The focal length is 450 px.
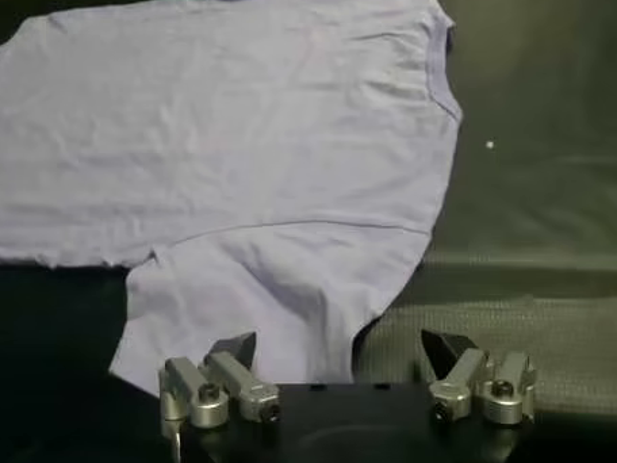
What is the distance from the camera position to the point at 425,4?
1.449 ft

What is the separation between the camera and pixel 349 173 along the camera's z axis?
12.80 inches

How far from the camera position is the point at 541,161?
0.30 m

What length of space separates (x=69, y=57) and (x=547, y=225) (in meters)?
0.55

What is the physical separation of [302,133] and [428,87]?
0.364 feet

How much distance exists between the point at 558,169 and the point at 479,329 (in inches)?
5.06

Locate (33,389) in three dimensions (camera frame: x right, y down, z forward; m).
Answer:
(-0.176, 0.101, 0.285)

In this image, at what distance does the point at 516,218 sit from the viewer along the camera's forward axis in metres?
0.28

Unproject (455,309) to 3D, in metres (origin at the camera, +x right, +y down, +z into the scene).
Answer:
(0.083, 0.044, 0.250)

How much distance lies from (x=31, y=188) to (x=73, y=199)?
0.05m

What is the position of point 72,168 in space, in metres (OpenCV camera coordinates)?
(-0.210, -0.056, 0.400)

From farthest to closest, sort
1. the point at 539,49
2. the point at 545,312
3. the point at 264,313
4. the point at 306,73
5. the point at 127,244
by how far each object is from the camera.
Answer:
the point at 306,73 > the point at 539,49 > the point at 127,244 > the point at 264,313 > the point at 545,312

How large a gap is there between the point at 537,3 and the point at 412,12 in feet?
0.37

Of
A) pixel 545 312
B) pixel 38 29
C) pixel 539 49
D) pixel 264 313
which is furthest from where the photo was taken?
pixel 38 29

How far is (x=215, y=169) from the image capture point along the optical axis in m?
0.36

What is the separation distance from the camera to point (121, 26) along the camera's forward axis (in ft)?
1.84

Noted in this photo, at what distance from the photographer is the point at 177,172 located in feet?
1.21

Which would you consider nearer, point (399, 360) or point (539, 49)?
point (399, 360)

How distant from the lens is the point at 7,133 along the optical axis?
0.46 m

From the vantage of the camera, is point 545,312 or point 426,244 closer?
point 545,312

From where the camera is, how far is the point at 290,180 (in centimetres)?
33.5

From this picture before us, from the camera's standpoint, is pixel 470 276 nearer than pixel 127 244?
Yes

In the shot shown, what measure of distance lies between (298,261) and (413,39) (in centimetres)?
26.0
